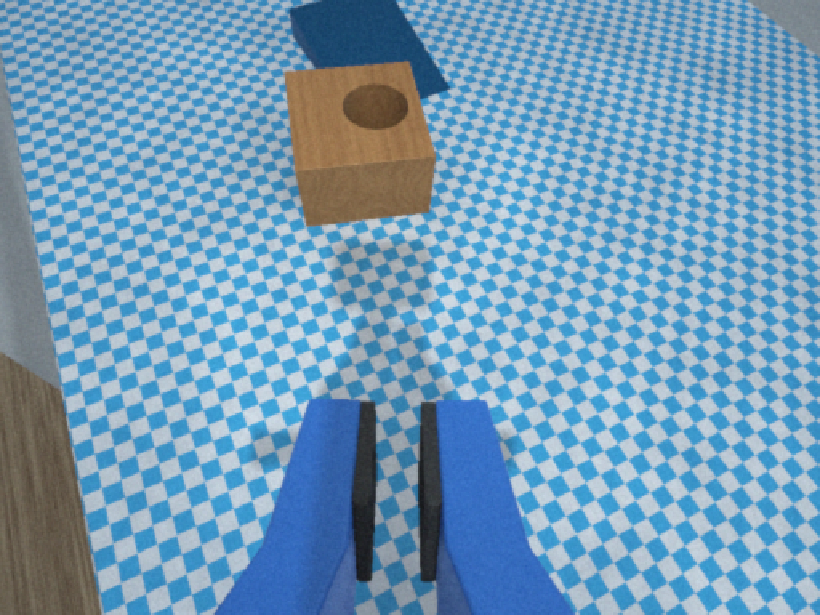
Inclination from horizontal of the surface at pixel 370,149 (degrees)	0
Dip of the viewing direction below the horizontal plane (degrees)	61
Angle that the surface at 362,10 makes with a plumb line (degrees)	78
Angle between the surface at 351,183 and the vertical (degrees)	0
